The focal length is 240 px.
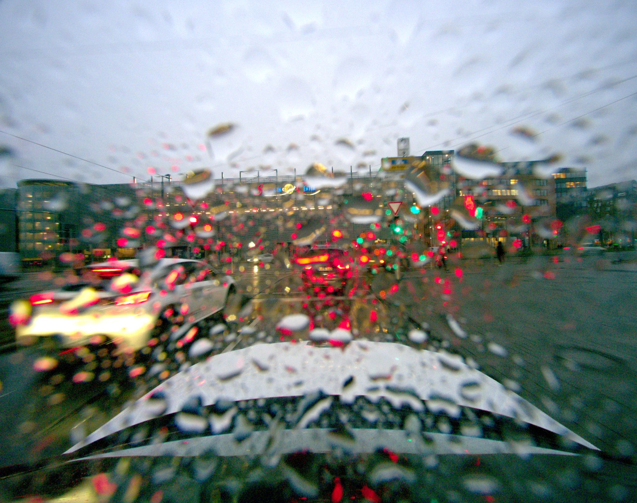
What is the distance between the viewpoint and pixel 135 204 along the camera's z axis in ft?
234

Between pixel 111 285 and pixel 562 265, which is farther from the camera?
pixel 562 265

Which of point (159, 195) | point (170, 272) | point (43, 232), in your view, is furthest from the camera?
point (43, 232)

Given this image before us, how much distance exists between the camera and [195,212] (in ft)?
37.8

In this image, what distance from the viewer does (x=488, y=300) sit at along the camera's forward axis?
616 cm

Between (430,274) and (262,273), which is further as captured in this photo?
(262,273)

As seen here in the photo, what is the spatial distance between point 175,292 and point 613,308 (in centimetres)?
839

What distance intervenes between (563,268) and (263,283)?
15.6 metres

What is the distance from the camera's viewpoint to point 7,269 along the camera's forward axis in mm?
12344

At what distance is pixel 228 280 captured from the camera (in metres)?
6.08

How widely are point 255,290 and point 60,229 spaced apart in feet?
97.1

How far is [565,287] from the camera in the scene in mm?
7277

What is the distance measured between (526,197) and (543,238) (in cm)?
1391

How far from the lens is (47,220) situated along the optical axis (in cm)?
6988

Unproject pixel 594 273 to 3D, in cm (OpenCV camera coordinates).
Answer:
(1160, 99, 1019)

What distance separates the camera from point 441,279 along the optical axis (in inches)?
418

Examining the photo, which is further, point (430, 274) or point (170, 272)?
point (430, 274)

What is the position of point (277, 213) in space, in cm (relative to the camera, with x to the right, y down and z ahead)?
(-1283, -1031, 6756)

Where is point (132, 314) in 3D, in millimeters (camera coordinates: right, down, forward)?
(-2630, 877, 3282)

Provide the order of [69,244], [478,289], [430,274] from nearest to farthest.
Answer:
[478,289]
[430,274]
[69,244]

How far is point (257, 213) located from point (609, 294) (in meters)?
67.8

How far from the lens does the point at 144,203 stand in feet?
244

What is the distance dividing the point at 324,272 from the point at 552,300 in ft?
19.5
